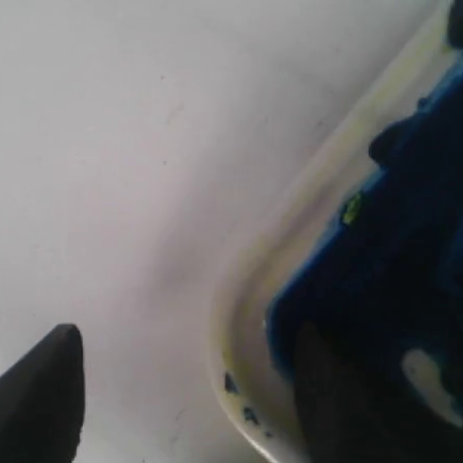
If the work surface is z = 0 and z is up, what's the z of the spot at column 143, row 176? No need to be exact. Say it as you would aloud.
Zero millimetres.
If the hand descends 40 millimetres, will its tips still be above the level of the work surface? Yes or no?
No.
